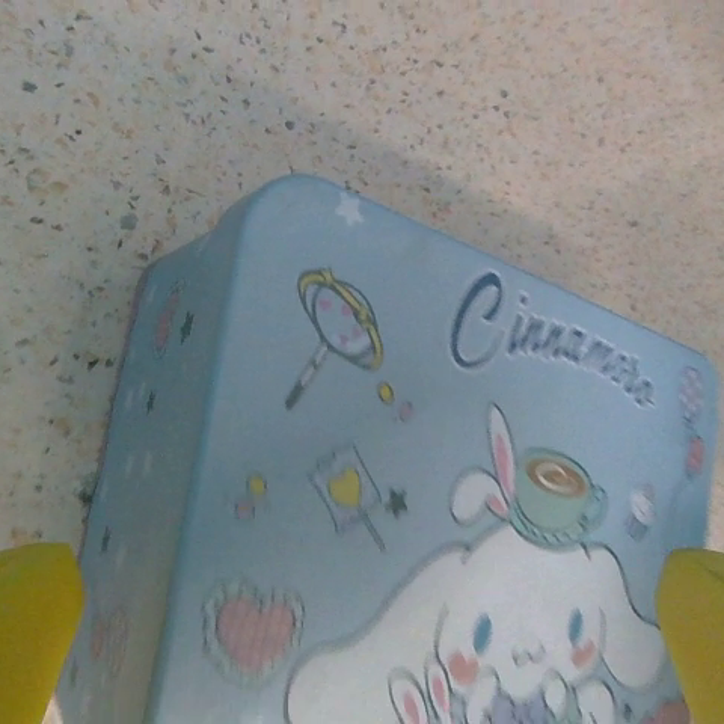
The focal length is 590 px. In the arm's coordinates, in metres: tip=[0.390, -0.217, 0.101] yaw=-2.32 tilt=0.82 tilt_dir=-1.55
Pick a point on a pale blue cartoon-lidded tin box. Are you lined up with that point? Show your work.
Pale blue cartoon-lidded tin box: pixel (404, 475)
Where the gripper would land if lowered vertically: (319, 557)
Error right in the image ≈ 0.019 m
Error up in the image ≈ 0.013 m
Image right, in the arm's axes = (cos(yaw), sin(yaw)) = (cos(-2.32), sin(-2.32)) = (-0.681, -0.732)
Image up, in the arm's axes = (-sin(yaw), cos(yaw)) = (0.732, -0.681)
Move = error right × image right + error up × image up = 0.019 × (-0.681, -0.732) + 0.013 × (0.732, -0.681) = (-0.003, -0.023) m
Target = tip + move = (0.390, -0.217) + (-0.003, -0.023) = (0.387, -0.240) m
Length of the move = √((-0.003)² + (-0.023)²) = 0.023 m
Lined up (within 0.02 m)? 0.023 ≥ 0.02, so no
